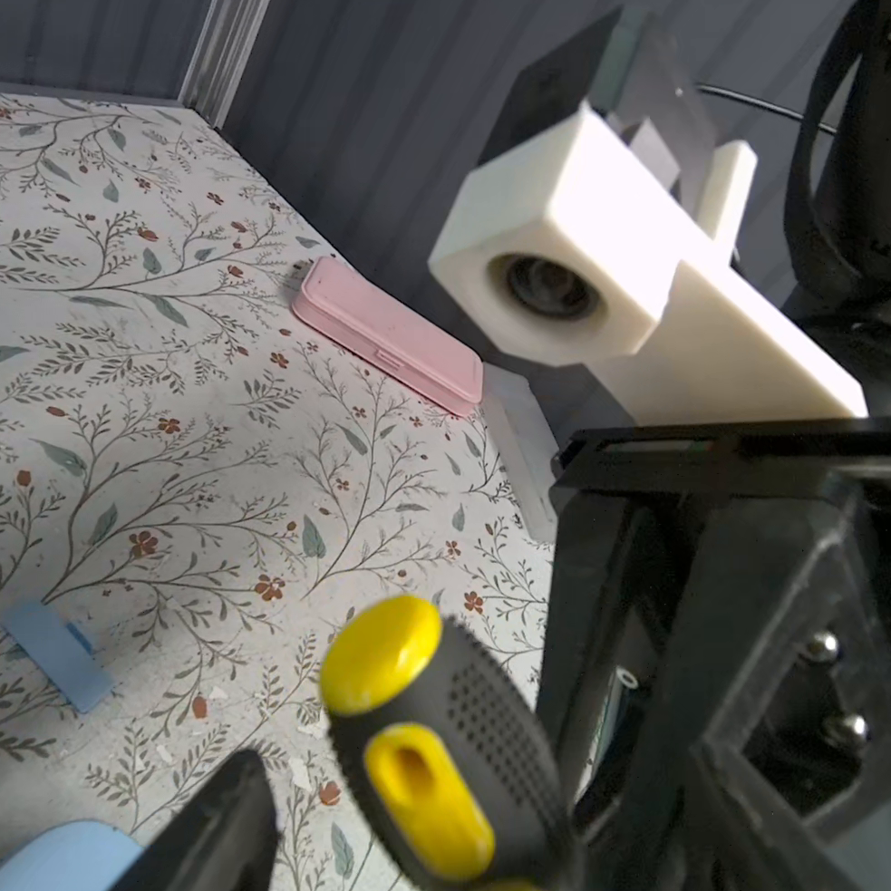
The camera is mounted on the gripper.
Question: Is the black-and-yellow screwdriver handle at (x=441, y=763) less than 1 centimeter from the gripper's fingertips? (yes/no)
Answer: No

